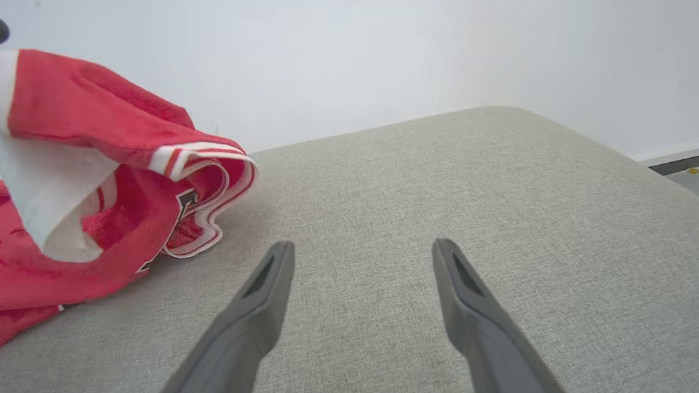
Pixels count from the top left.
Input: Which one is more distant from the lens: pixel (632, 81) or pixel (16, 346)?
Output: Pixel (632, 81) is the farther one.
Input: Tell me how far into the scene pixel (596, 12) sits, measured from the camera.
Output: Roughly 676 millimetres.
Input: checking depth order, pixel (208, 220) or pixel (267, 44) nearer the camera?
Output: That's pixel (208, 220).
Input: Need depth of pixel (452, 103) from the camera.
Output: The camera is 720 millimetres from pixel (452, 103).
